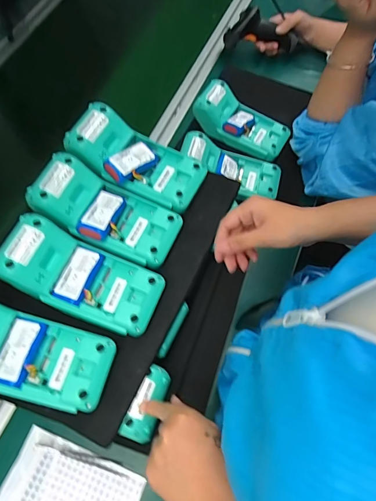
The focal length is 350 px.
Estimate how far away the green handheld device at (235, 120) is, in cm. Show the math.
Edges: (198, 95), (278, 154)
True span ≈ 18.5 cm
Apparent span = √((278 − 198)² + (154 − 95)²) = 99 px
Distance = focal length × true span ÷ apparent span = 350 × 18.5 ÷ 99 = 65.4 cm
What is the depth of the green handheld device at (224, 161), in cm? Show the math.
Edges: (180, 149), (277, 191)
True span ≈ 18.4 cm
Apparent span = √((277 − 180)² + (191 − 149)²) = 106 px
Distance = focal length × true span ÷ apparent span = 350 × 18.4 ÷ 106 = 60.8 cm
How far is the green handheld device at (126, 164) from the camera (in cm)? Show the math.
Edges: (75, 123), (193, 196)
True span ≈ 18.1 cm
Apparent span = √((193 − 75)² + (196 − 123)²) = 139 px
Distance = focal length × true span ÷ apparent span = 350 × 18.1 ÷ 139 = 45.6 cm
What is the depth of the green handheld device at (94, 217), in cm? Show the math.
Edges: (38, 176), (170, 249)
True span ≈ 18.4 cm
Apparent span = √((170 − 38)² + (249 − 176)²) = 151 px
Distance = focal length × true span ÷ apparent span = 350 × 18.4 ÷ 151 = 42.6 cm
